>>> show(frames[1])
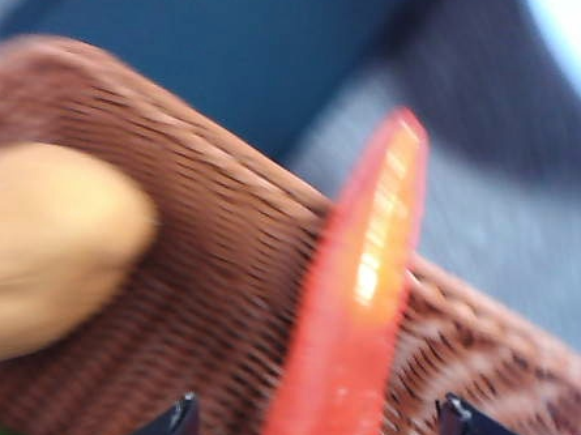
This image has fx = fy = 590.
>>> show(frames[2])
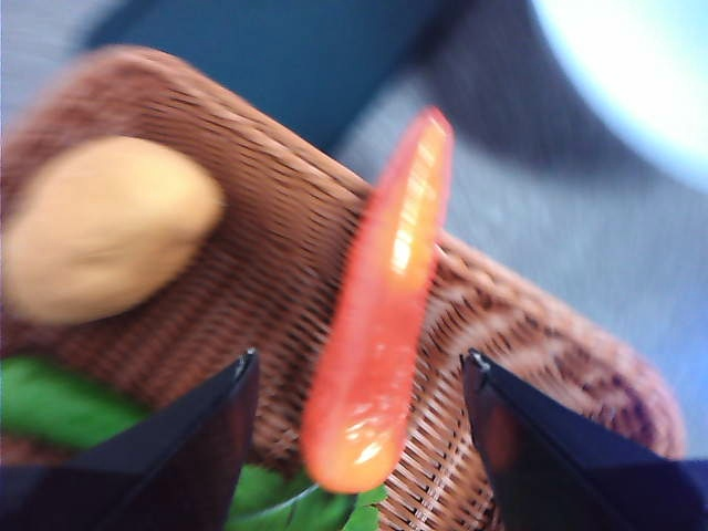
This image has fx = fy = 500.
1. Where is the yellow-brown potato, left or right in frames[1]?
left
